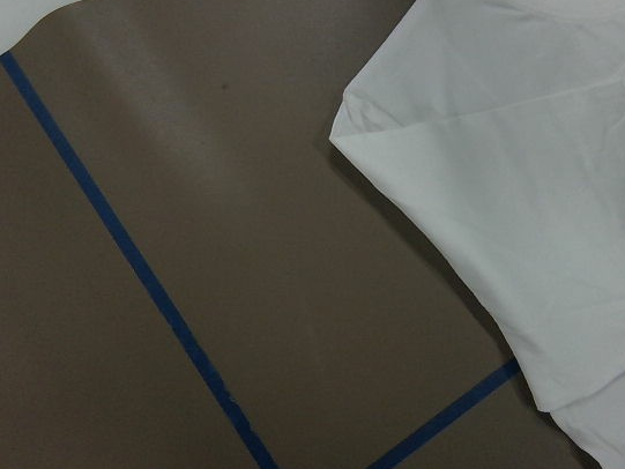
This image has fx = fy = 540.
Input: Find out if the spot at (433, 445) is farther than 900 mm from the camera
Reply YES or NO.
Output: NO.
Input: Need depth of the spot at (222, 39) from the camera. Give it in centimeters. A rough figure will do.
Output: 42 cm.
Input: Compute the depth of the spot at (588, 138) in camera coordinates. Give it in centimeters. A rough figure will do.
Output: 40 cm.
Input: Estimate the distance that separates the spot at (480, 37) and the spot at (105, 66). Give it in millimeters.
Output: 286 mm.
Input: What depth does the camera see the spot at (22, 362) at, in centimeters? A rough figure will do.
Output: 37 cm.
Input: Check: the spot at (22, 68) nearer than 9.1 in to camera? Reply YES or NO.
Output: NO.
